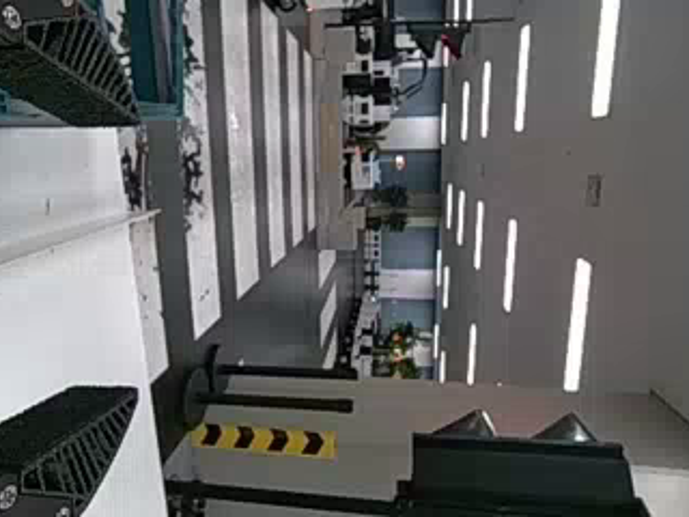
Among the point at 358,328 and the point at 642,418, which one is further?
the point at 358,328

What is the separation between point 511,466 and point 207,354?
1.791 metres

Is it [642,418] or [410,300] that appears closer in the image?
[642,418]

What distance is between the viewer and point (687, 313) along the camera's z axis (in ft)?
8.759

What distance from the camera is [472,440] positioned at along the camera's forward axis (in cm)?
169.4

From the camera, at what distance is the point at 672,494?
2.306 m

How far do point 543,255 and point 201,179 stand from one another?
3.836 metres

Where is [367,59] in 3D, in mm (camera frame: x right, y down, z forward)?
(395, -3647, 8544)

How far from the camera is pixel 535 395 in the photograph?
2.985 metres

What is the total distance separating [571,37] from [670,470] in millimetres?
3761

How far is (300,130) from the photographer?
536.2 cm

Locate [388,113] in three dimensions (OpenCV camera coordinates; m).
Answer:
(0.893, -3.025, 9.765)

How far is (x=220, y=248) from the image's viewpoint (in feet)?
9.672

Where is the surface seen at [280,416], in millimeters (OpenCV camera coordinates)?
(-376, 925, 2709)

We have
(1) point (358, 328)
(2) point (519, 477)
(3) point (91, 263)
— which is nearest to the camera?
(3) point (91, 263)

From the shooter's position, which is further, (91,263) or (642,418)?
(642,418)

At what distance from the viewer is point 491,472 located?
165.5cm

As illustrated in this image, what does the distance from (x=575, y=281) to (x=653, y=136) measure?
4.789ft

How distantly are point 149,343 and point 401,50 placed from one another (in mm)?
9746

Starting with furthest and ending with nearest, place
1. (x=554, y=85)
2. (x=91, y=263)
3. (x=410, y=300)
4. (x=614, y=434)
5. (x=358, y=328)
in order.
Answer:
1. (x=410, y=300)
2. (x=358, y=328)
3. (x=554, y=85)
4. (x=614, y=434)
5. (x=91, y=263)

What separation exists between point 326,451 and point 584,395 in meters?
1.680

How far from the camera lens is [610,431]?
101.72 inches

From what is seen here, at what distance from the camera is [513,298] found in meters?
6.245
